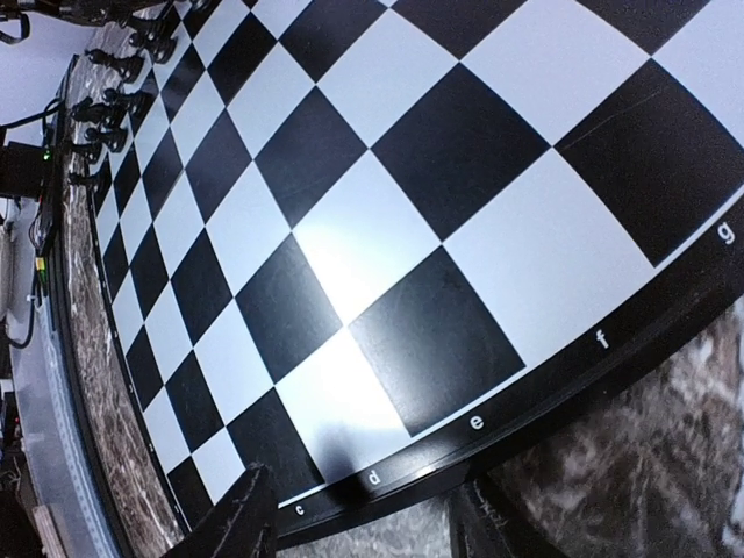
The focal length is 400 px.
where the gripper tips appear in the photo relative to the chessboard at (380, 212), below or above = below
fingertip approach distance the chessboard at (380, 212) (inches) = 1.5
